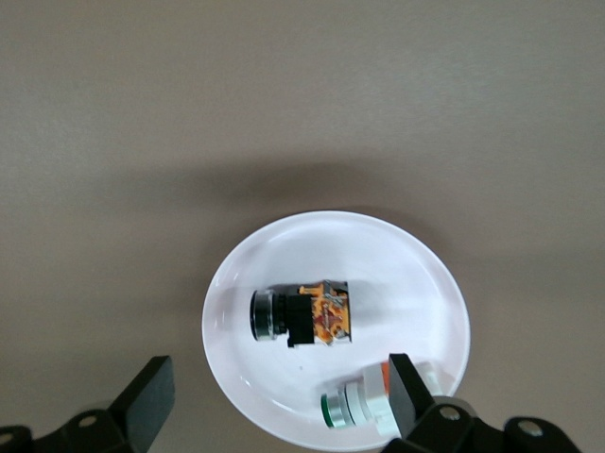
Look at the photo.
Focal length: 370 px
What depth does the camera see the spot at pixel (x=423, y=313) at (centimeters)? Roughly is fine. 26 cm
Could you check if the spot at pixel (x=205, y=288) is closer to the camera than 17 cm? no
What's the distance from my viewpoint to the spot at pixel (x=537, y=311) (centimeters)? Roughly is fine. 25 cm
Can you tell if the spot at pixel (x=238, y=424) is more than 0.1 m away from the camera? yes
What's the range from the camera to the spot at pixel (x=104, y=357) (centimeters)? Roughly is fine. 30 cm
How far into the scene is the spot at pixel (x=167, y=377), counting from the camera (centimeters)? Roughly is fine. 14 cm
